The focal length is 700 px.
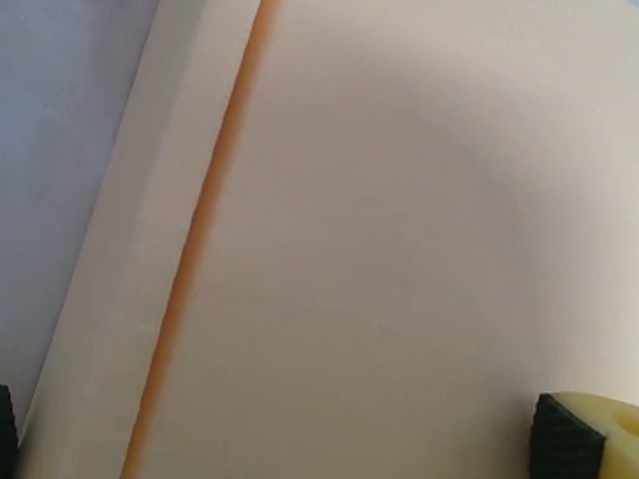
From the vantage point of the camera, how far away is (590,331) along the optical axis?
0.332 ft

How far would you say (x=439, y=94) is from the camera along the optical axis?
0.290 ft

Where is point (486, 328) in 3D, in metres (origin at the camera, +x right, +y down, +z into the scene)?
(0.021, 0.011, 0.093)

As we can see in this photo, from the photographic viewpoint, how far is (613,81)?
0.337 feet

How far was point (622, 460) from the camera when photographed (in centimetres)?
7.6

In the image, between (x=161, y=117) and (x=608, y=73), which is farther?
(x=608, y=73)

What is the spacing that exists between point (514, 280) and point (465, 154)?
0.72 inches

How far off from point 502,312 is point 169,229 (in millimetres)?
46

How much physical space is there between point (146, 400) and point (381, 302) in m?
0.030

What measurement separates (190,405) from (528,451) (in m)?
0.051

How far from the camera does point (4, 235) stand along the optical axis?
0.325 feet

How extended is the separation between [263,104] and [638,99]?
0.061 metres

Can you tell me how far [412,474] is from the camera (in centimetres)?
8.8

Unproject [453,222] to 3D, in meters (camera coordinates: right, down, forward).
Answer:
(0.017, -0.002, 0.090)

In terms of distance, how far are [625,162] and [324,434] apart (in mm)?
60

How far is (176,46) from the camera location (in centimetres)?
8.2

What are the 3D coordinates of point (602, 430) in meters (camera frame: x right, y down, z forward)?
(0.032, 0.021, 0.082)

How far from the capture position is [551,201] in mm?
98

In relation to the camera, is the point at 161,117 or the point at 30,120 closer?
the point at 161,117

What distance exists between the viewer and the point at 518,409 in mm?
96
